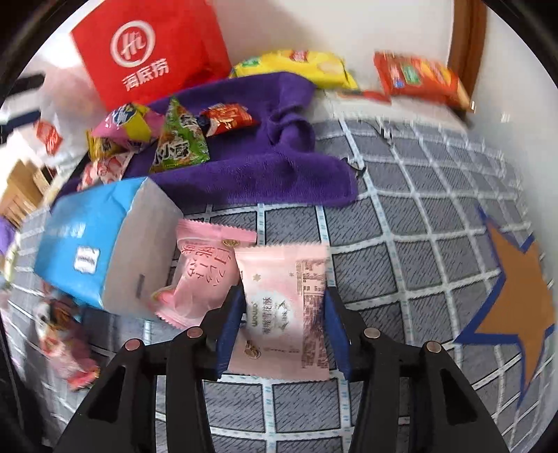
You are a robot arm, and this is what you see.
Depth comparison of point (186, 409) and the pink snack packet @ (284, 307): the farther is the pink snack packet @ (284, 307).
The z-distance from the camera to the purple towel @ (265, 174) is 135 mm.
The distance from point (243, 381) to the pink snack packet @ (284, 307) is 53 mm.
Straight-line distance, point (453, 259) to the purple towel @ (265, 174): 147 mm.
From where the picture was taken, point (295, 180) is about 141 mm away.
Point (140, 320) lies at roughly 122 mm from the camera.
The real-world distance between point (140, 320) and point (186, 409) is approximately 113 mm.
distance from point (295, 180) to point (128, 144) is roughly 228 mm
